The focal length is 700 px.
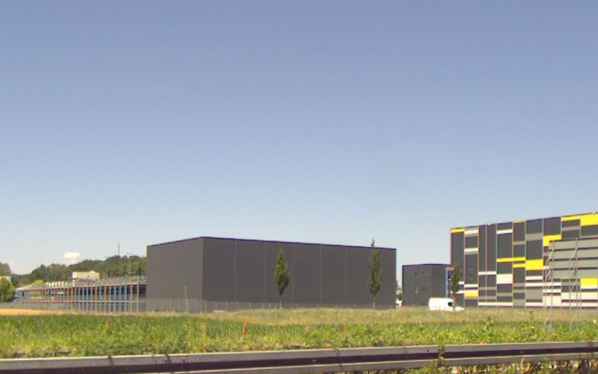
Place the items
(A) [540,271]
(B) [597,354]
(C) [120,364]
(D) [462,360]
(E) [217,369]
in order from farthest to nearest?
(A) [540,271] → (B) [597,354] → (D) [462,360] → (E) [217,369] → (C) [120,364]

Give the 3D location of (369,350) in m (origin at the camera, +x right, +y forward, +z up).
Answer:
(0.95, 9.29, -2.11)

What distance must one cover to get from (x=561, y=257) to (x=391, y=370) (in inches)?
1658

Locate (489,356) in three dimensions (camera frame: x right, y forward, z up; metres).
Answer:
(2.88, 10.63, -2.48)

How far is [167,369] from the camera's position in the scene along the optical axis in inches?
298

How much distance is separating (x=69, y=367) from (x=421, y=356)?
4.94 metres

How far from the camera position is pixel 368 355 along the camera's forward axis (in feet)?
30.5

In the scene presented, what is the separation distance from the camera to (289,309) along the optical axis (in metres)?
73.6

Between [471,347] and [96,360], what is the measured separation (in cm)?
577

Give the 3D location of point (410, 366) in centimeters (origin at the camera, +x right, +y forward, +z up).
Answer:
(153, 958, -238)

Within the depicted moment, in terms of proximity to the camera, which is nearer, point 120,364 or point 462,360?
point 120,364

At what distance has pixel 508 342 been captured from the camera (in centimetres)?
1074

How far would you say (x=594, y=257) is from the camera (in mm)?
46159

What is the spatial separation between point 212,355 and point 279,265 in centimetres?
7080

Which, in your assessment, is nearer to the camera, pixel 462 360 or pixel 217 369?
pixel 217 369

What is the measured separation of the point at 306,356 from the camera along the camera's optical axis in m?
8.75

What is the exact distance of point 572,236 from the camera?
47.8m

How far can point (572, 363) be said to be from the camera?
1204cm

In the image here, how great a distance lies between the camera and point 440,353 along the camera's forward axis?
10.1 meters

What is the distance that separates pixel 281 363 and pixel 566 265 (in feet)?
142

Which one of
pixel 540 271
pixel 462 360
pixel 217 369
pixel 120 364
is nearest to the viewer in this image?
pixel 120 364

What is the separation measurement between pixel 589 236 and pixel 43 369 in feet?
149
